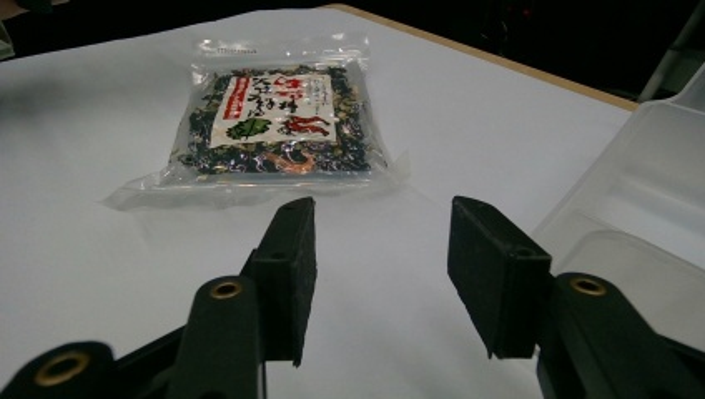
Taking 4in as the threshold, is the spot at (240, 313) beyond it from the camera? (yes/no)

no

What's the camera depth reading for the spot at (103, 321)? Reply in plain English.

Measured from the camera, the spot at (103, 321) is 7.4in away.

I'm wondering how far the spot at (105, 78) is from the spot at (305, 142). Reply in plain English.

Measured in 3D, the distance from the spot at (305, 142) to the spot at (105, 78) is 10.7in.

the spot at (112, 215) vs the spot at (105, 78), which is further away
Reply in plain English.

Between the spot at (112, 215) and the spot at (105, 78), the more distant from the lens is the spot at (105, 78).

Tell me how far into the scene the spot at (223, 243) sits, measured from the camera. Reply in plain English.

The z-distance from the camera to the spot at (223, 243) is 8.9in.

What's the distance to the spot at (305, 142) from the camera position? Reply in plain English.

Seen from the camera, the spot at (305, 142) lies at a depth of 11.1in.

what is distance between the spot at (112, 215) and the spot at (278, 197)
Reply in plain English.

The 3D distance between the spot at (112, 215) and the spot at (278, 197) comes to 4.4in.

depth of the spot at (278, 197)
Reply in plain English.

Looking through the camera, the spot at (278, 197) is about 10.2in away.

